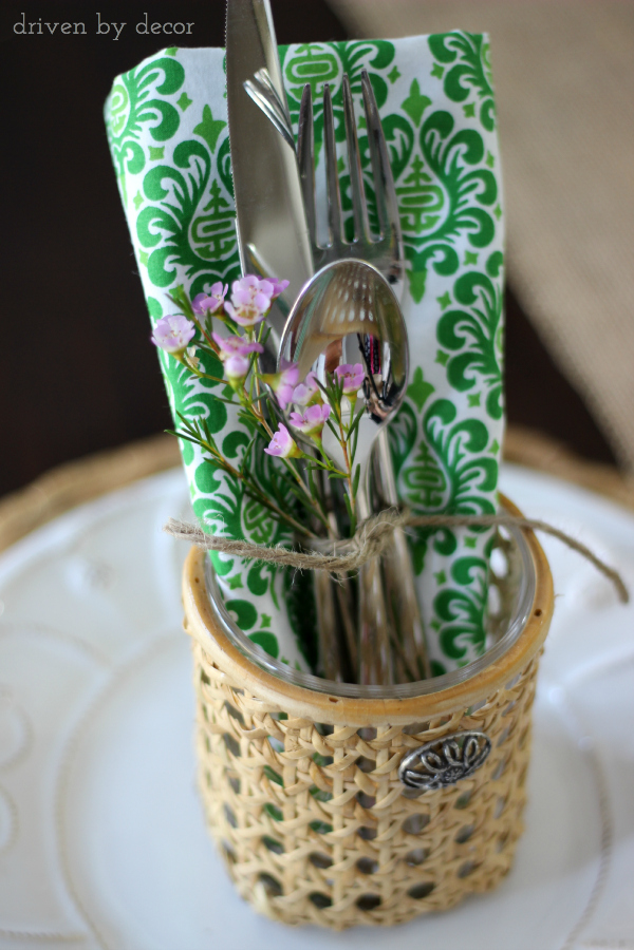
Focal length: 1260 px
what is distance of the floral sprig to the camera
Tell me briefly.
About 12.6 inches from the camera.
What's the range from the camera to the metal leaf charm? Tell me briefly.
Depth: 13.0 inches.
If you measured from the camera, would the spot at pixel [316, 340] or the spot at pixel [441, 236] be closer? Answer in a sentence.
The spot at pixel [316, 340] is closer.
Range to the woven rattan basket? Tell me briefly.
Roughly 13.2 inches from the viewpoint.
What's the range from the camera to the spot at pixel [479, 689]? Answer in a sentence.
That's 12.8 inches.
distance from camera to the silver fork at [394, 272]? Answer in a sentence.
The depth is 13.7 inches.
